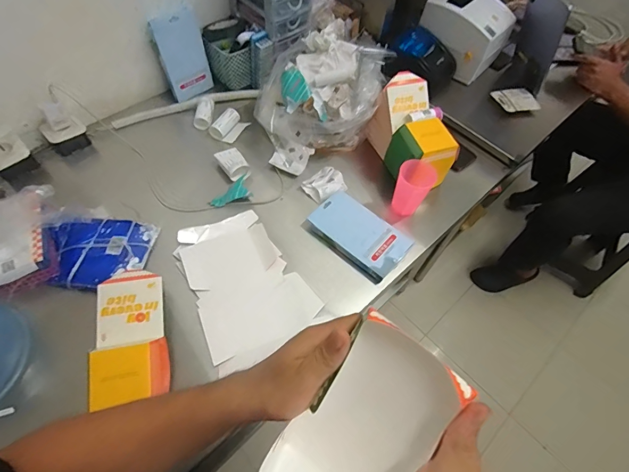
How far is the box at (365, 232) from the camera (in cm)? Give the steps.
Endpoints: (318, 205), (397, 266)
Real size: about 21.3 cm
Size in the image = sqrt((397 - 318)^2 + (266 - 205)^2) = 100 px
Focal length: about 370 px
Depth = focal length * real size / size in the image = 370 * 21.3 / 100 = 78.8 cm
